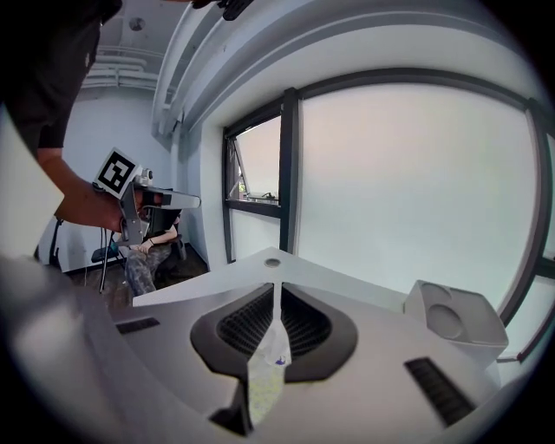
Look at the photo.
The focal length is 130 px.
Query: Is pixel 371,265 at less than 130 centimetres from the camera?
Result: Yes
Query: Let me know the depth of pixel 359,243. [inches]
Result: It's about 26.5 inches away.
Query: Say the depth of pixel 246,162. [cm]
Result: Around 131.1 centimetres.
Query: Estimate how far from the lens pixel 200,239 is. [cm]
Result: Looks like 155.9 centimetres.
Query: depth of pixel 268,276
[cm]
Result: Estimated at 44.1 centimetres.
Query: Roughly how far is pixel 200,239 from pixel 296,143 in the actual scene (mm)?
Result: Around 1543 millimetres.
